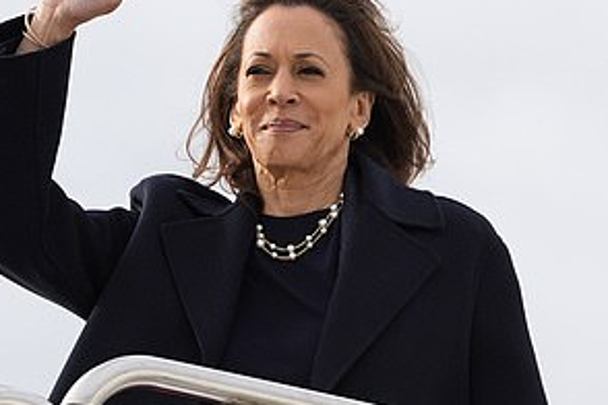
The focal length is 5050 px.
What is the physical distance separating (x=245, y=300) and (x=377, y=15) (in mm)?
1392

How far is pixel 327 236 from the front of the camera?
11.2 meters

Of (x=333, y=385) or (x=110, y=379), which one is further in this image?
(x=333, y=385)

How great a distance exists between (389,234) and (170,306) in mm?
530

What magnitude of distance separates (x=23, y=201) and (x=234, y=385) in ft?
5.60

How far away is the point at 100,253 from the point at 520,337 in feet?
3.08

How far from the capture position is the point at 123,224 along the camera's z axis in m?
11.4

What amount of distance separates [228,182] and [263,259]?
729mm

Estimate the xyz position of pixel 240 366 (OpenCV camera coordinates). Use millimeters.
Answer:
(-133, 345, 10599)

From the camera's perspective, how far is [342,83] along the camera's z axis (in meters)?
11.6

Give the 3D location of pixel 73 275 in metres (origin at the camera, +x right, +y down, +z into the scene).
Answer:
(-0.50, 0.16, 10.93)

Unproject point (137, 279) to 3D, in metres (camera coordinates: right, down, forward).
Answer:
(-0.36, 0.17, 11.00)

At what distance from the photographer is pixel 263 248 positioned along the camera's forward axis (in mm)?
11124

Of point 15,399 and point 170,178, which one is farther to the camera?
point 170,178

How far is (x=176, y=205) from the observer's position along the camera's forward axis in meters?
11.3

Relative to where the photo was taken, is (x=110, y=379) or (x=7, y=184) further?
(x=7, y=184)

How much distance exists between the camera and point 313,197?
1138 centimetres

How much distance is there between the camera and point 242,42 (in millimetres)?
11916

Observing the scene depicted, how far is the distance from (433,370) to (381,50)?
4.51 feet

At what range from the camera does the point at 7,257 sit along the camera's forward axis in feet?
35.0

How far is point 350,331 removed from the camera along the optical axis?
1059 centimetres
